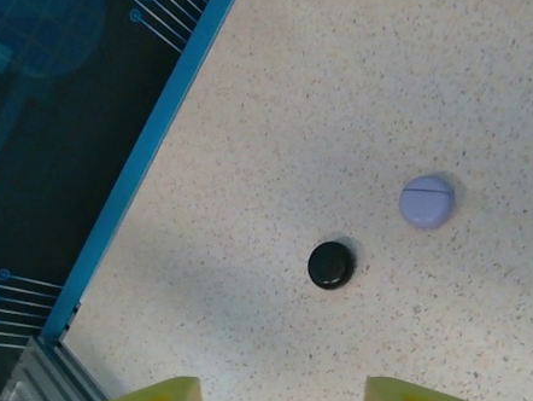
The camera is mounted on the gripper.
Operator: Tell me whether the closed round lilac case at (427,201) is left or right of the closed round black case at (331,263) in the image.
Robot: Right.
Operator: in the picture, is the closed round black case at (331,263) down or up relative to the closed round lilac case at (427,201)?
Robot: Down.
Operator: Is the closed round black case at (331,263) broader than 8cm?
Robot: No.
